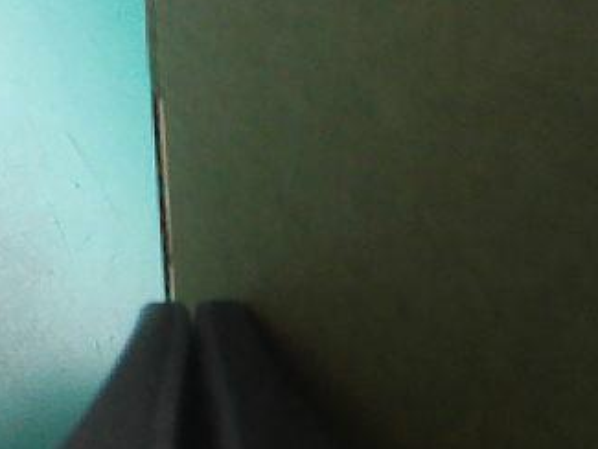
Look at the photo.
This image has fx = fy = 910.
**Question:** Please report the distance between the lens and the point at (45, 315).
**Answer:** 51.8 cm

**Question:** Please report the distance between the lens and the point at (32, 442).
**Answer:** 47.6 cm

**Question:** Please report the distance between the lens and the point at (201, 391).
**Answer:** 10.1 cm

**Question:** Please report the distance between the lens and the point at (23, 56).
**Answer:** 59.9 cm

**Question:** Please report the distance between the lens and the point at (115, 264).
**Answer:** 57.8 cm

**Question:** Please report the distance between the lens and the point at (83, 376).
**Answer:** 52.0 cm

